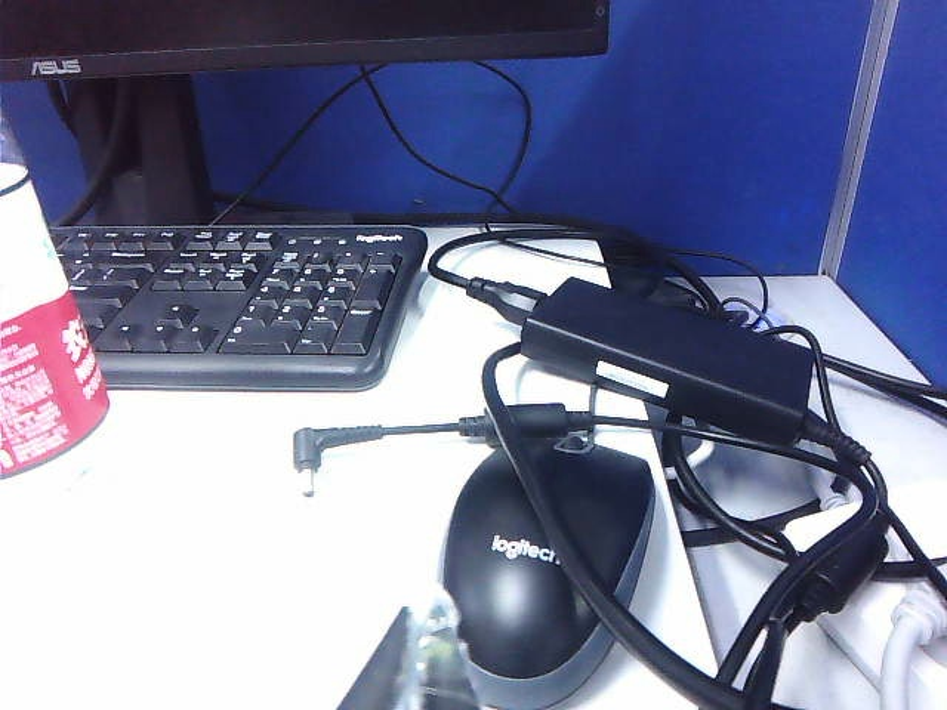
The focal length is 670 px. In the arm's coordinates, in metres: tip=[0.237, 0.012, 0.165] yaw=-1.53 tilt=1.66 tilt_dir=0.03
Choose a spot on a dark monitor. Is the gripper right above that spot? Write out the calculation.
Dark monitor: at (80, 43)
Where the gripper would land: below the image
Error right in the image ~ -0.217 m
Error up in the image ~ 0.341 m
Image right, in the arm's axes = (cos(yaw), sin(yaw)) = (cos(-1.53), sin(-1.53)) = (0.041, -0.999)
Image up, in the arm's axes = (-sin(yaw), cos(yaw)) = (0.999, 0.041)
Move = error right * image right + error up * image up = -0.217 * (0.041, -0.999) + 0.341 * (0.999, 0.041) = (0.332, 0.231) m
Goal = tip + move = (0.237, 0.012) + (0.332, 0.231) = (0.569, 0.243) m
Length of the move = sqrt(0.332**2 + 0.231**2) = 0.404 m
Lined up (within 0.02 m)? 0.404 >= 0.02, so no
